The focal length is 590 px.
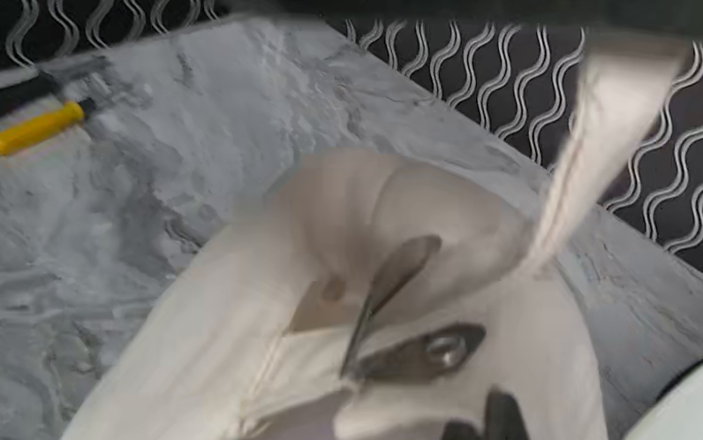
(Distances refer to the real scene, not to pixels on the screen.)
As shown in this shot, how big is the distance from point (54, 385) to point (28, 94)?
303 mm

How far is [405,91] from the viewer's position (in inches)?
30.46

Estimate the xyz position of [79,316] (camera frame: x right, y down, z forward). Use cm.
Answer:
(-17.6, 5.4, 47.9)

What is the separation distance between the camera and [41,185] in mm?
557

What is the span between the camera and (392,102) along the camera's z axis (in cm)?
74.9

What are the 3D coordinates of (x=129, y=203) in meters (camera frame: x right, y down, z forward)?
(-0.176, -0.020, 0.557)

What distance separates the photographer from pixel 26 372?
0.446 metres

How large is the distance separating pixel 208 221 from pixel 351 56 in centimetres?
34.7

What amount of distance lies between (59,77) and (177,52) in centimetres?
12.2

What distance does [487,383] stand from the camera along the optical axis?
11.0cm

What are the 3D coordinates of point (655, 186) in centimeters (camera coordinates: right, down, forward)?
(35.8, -3.2, 64.8)

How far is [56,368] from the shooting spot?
1.476 feet

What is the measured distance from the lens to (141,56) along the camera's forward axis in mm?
717

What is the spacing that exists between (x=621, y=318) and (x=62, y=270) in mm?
460

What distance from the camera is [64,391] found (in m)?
0.441

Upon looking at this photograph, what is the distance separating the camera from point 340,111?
716mm
